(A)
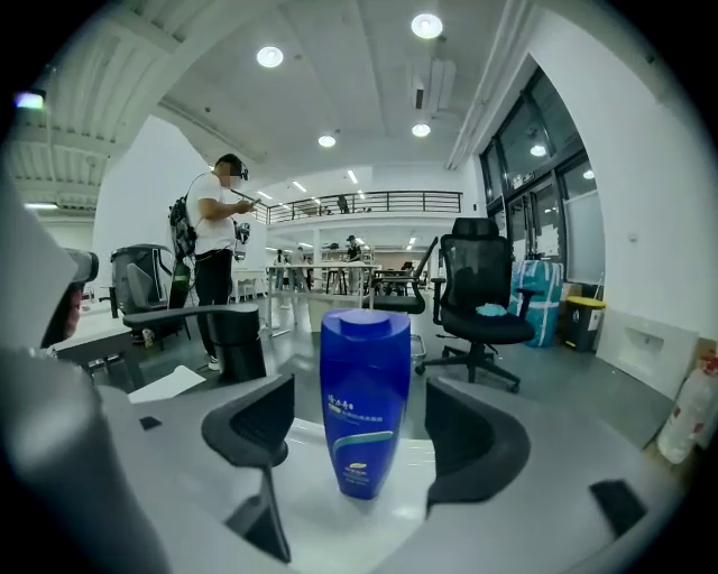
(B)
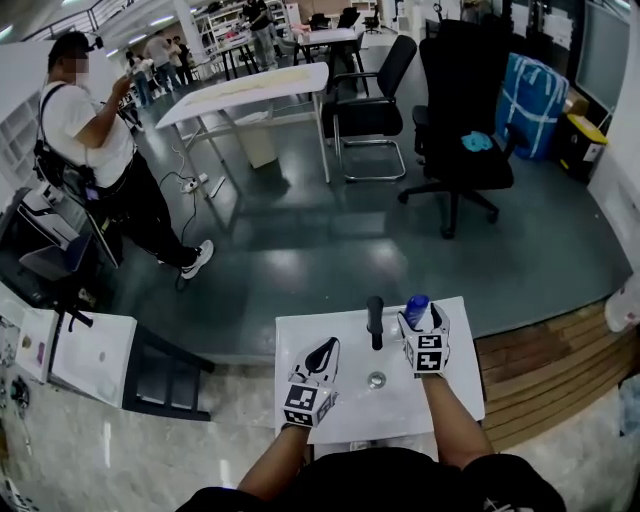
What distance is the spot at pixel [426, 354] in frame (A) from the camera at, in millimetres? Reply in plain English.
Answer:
Its depth is about 1299 mm.
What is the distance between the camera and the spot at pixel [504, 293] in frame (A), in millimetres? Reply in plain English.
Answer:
950 mm from the camera.
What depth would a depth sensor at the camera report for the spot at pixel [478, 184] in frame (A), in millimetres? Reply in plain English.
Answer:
About 3666 mm from the camera.
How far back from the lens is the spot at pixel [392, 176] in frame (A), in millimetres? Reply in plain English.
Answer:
I'd say 5158 mm.
